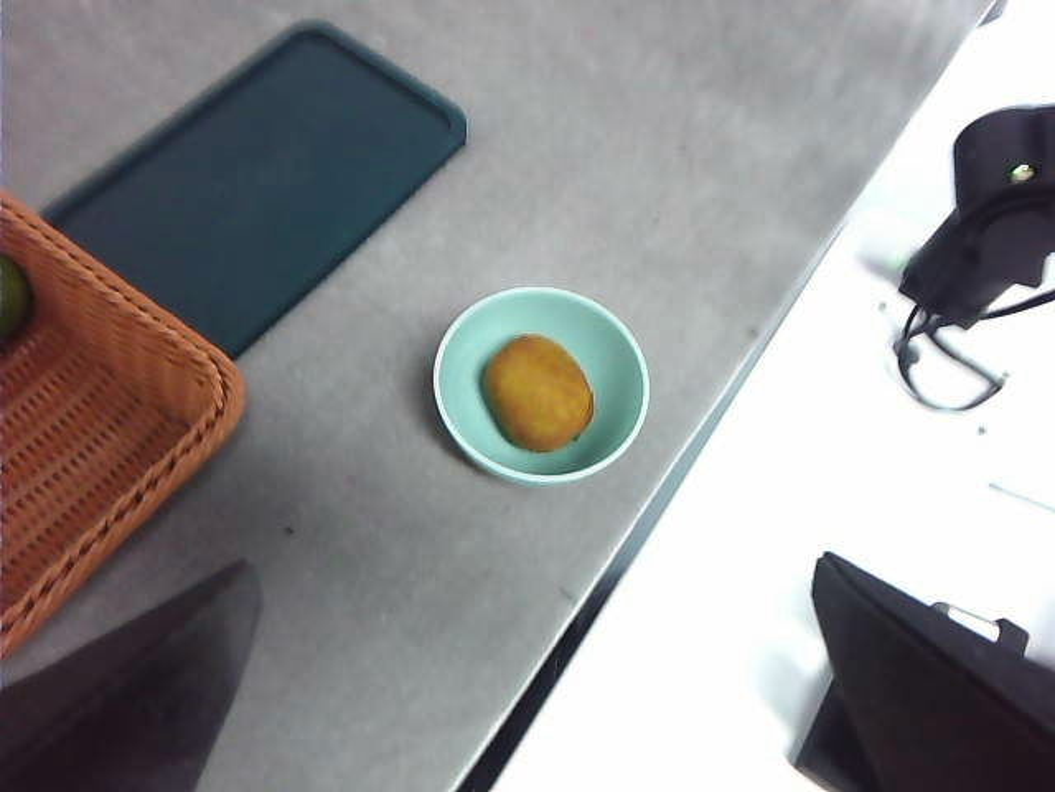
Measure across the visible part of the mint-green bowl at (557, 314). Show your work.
True span ≈ 12.0 cm
Edge pixels: (434, 386), (648, 386)
Span in pixels = 648 - 434 = 214 px
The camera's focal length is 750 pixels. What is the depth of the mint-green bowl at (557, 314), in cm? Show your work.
Distance from the camera = focal length * true span / span in pixels = 750 * 12.0 / 214 = 42.1 cm
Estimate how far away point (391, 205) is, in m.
0.510
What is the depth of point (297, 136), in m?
0.528
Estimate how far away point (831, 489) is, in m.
0.456
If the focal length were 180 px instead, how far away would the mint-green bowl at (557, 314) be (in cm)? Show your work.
Distance from the camera = focal length * true span / span in pixels = 180 * 12.0 / 214 = 10.1 cm
